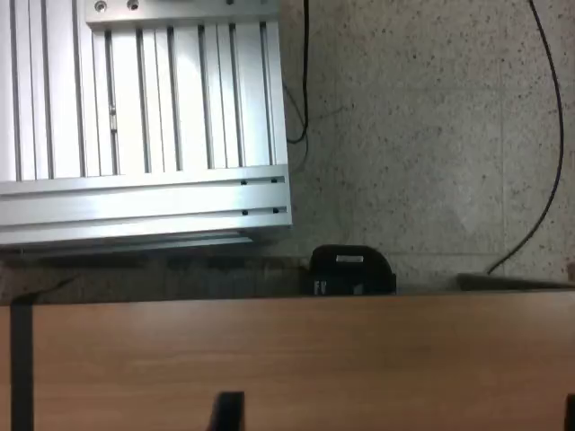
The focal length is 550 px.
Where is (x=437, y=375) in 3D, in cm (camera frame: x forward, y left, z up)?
(58.2, -15.8, -16.7)

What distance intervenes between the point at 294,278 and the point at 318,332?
73.4cm

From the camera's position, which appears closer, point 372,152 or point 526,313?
point 526,313

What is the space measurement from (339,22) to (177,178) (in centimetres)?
95.7

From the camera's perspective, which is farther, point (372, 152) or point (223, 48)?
point (372, 152)

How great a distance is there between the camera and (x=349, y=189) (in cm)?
131.8

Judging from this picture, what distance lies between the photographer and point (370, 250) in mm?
920

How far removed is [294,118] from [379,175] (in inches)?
9.76

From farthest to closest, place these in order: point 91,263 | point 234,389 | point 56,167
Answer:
point 91,263 > point 234,389 > point 56,167

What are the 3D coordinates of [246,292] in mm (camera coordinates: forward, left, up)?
(1316, 96, -181)

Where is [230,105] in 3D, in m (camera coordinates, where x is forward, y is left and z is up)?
(0.539, 0.055, 0.110)

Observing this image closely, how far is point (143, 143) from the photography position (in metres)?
0.530

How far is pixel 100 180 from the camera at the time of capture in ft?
1.693

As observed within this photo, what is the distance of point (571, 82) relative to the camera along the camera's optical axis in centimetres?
136.0

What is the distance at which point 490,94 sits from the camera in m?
1.345

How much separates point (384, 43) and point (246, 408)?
1023 mm

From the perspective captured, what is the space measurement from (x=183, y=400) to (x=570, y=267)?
1.085m

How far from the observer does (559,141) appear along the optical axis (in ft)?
4.428

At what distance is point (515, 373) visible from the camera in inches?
23.00

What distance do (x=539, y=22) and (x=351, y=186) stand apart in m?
0.613

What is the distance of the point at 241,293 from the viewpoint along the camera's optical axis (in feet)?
4.319

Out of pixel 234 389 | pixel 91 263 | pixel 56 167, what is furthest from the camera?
pixel 91 263

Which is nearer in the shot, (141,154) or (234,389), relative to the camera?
(141,154)
